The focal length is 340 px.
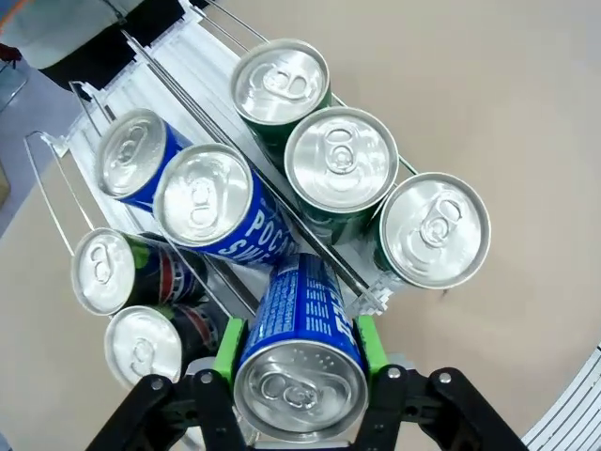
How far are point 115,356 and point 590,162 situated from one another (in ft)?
1.521

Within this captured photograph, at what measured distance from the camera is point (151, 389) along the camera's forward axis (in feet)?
0.307

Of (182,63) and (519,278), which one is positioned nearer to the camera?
(519,278)

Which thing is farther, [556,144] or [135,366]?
[556,144]

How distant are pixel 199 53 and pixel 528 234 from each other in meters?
0.383

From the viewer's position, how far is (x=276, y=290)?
0.157 meters

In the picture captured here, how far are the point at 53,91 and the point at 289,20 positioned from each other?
1882 millimetres

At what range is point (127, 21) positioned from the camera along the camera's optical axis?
34.6 centimetres

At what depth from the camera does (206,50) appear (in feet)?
1.058

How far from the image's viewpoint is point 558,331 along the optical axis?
253mm

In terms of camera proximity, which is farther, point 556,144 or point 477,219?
point 556,144

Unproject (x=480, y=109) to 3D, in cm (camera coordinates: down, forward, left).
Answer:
(-11.8, 29.0, -17.7)

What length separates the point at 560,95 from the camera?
28.2 centimetres

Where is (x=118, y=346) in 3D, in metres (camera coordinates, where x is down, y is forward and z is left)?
(0.068, 0.168, 0.106)

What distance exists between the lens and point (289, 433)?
0.112 metres

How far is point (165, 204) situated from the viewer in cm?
14.7

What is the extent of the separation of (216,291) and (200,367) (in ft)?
0.562

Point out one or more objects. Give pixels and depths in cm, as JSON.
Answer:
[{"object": "blue can", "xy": [299, 362], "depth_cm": 10.7}]
